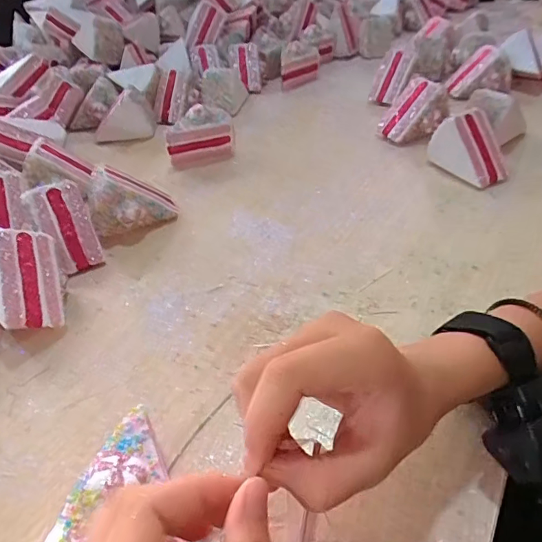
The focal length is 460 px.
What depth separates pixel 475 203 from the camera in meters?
0.50

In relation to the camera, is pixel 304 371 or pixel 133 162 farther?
pixel 133 162

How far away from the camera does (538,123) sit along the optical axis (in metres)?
0.63

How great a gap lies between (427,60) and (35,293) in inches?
25.94

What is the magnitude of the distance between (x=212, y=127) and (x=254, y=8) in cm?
36.2

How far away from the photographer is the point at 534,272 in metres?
0.41

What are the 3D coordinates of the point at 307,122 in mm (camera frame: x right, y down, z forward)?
(54, -217, 678)

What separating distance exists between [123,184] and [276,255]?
173 mm

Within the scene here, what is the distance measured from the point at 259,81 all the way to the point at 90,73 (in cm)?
26.6

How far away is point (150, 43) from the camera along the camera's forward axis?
2.750 feet

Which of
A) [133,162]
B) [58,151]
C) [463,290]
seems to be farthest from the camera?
[133,162]

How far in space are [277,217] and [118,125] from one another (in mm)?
303

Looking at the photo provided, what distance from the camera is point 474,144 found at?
52.2cm

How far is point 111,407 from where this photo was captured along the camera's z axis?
1.086 feet

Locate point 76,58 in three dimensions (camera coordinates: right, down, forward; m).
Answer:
(-0.327, -0.357, 0.781)

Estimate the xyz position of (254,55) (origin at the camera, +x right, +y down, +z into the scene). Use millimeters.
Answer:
(-27, -366, 789)

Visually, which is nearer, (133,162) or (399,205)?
(399,205)

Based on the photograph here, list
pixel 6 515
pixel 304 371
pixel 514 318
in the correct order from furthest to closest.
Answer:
pixel 514 318 > pixel 6 515 > pixel 304 371

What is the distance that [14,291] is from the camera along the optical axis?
0.36m

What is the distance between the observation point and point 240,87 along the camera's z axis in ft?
2.36

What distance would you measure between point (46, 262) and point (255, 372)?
0.900ft

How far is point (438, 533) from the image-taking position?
10.05 inches

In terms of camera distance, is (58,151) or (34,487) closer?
(34,487)
